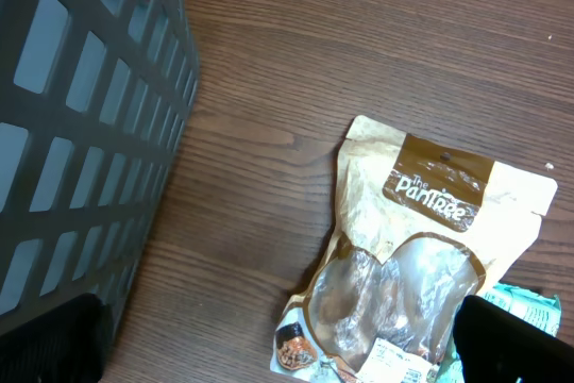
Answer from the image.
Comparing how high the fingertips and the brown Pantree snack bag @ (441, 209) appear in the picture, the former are lower.
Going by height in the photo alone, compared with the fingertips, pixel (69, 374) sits lower.
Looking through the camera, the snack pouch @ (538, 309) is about 26.2cm away.
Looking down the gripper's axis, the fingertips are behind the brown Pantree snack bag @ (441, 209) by 15.9cm.
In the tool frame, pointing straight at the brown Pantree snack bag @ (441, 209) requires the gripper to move down.
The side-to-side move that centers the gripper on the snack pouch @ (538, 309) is 20.6cm to the right.
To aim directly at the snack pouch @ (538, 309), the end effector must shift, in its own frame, down.
